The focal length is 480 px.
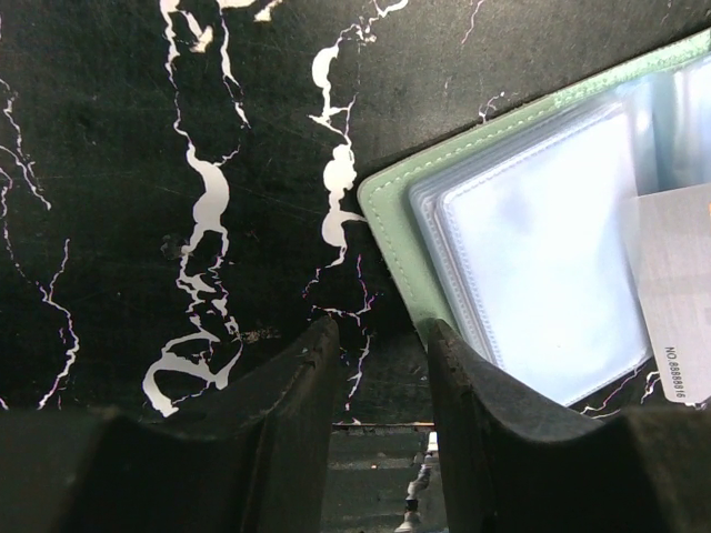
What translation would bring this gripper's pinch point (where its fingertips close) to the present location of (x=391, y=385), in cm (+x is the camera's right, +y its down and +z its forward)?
(0.5, 2.2, 1.7)

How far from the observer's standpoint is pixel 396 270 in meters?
0.140

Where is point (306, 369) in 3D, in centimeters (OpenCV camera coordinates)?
(-1.0, 2.2, 10.2)

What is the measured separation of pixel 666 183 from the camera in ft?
0.419

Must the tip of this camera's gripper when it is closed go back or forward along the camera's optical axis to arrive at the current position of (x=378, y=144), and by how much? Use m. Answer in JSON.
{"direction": "back", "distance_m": 0.023}

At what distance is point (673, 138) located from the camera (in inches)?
4.79

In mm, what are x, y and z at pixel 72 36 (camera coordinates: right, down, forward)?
(-61, -50, 107)

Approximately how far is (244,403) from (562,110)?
107 mm

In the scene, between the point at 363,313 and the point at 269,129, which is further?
the point at 363,313

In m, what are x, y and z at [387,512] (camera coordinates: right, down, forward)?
(0.014, 0.104, 0.201)

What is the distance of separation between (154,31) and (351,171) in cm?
5.5

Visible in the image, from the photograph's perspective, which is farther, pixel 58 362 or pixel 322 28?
pixel 58 362

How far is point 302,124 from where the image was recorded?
0.399 feet

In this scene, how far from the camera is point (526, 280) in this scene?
0.132 metres

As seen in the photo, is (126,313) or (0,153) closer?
(0,153)

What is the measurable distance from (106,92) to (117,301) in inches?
2.20

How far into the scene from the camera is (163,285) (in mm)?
137

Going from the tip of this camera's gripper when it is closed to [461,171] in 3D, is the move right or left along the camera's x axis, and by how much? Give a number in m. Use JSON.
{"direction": "right", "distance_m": 0.019}

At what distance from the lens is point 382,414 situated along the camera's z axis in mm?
172

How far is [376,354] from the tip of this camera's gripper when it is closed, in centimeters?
1.4

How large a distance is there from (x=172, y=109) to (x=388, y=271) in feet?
0.234

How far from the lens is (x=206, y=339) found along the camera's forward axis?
0.483ft

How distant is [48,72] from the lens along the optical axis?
0.361 feet

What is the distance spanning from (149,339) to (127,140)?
58 mm

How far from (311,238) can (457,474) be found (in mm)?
74
